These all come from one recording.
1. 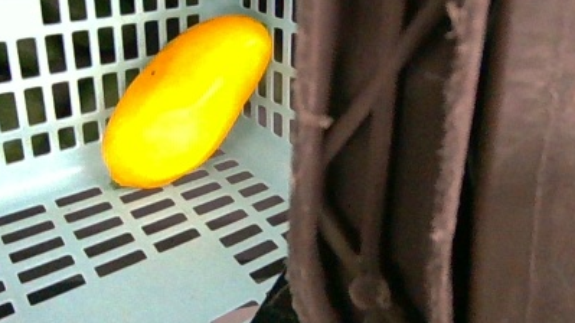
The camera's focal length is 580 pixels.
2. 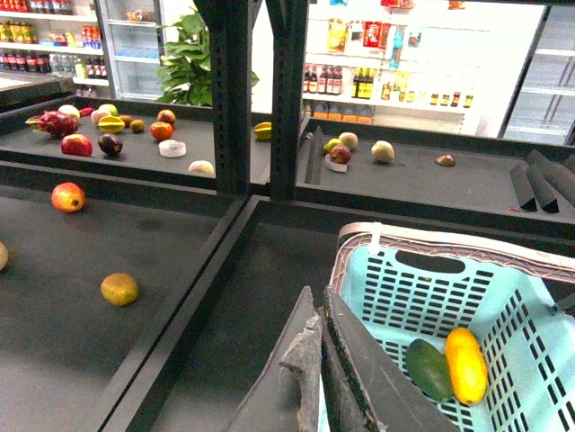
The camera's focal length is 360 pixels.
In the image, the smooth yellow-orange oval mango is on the right.
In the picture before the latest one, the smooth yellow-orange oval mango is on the left.
